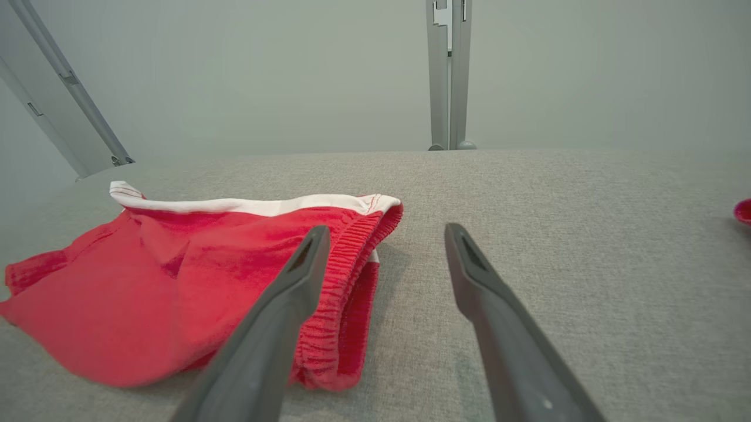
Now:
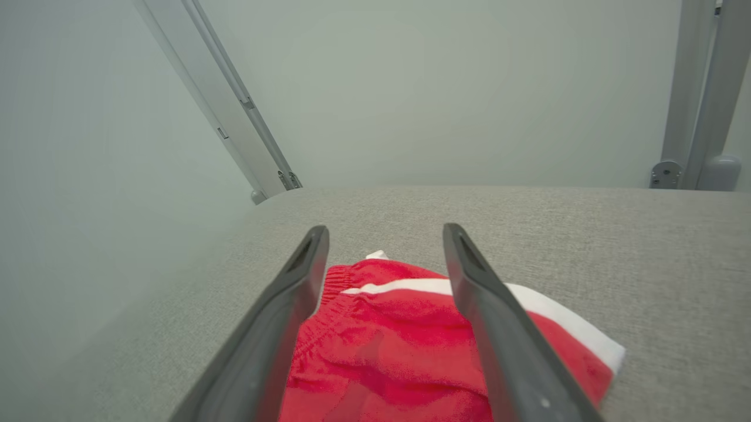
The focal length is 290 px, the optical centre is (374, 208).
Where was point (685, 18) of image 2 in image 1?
[429, 45]
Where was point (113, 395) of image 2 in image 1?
out of view
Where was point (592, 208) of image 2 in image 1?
[349, 158]
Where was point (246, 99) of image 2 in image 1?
[68, 74]
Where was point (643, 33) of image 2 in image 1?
[407, 53]
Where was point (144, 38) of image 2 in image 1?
out of view
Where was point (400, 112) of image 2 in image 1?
[243, 98]
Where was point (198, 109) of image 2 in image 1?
[3, 80]
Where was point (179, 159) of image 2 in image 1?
out of view
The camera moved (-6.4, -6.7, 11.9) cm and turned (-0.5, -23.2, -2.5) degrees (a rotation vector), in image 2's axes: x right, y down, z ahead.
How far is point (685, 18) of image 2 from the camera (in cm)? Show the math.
Match in image 1: (429, 45)
Lens distortion: too large to triangulate
Depth by eye ≈ 33.0 cm
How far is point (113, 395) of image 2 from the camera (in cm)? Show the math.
Match in image 1: out of view, so can't triangulate
Depth by eye ≈ 25.1 cm
